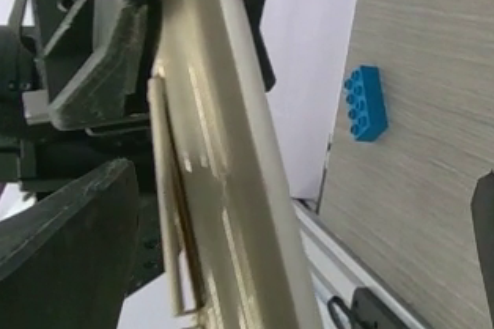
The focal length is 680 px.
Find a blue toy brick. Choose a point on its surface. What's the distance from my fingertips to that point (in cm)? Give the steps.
Where the fingertips would meet: pixel (304, 185), depth ≈ 14.9 cm
Blue toy brick: pixel (365, 103), depth ≈ 61.5 cm
Forward = object depth - fingertip depth = 61.5 - 14.9 = 46.6 cm
Right of the fingertips ≈ 4.6 cm
Down from the fingertips ≈ -2.1 cm
Straight-line distance = √(forward² + right² + down²) = √(46.6² + 4.6² + (-2.1)²) = 46.9 cm
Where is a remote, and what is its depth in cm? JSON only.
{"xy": [222, 137], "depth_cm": 15.1}
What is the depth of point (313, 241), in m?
0.727
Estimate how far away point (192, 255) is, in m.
0.161
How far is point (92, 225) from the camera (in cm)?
12.0
